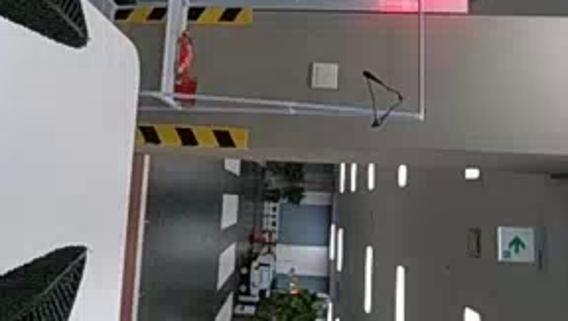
Query: how far between the spot at pixel column 24, row 115 and the spot at pixel column 334, row 113
Answer in feet.
Result: 5.9 ft.
Query: Where along the depth axis is the spot at pixel column 129, row 284, counting from the camera in feet?
Result: 9.0 ft.
Query: Find the distance between the spot at pixel column 221, row 16 and the camera. Answer in feet.
Result: 7.0 ft.
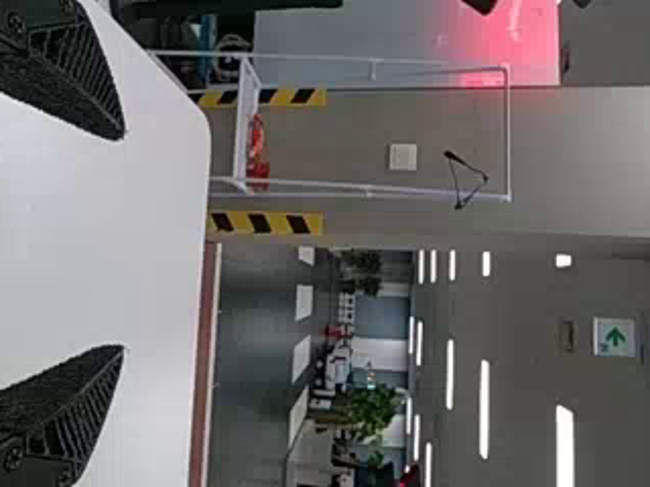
Query: how far between the spot at pixel column 433, row 49 and the spot at pixel column 183, row 61
Answer in feet.
Result: 4.2 ft.
Query: Where along the depth axis is the spot at pixel column 433, row 49, counting from the camera in feet?
Result: 7.2 ft.
Query: Find the distance between the spot at pixel column 553, row 400 and the camera. Answer in feet.
Result: 13.2 ft.
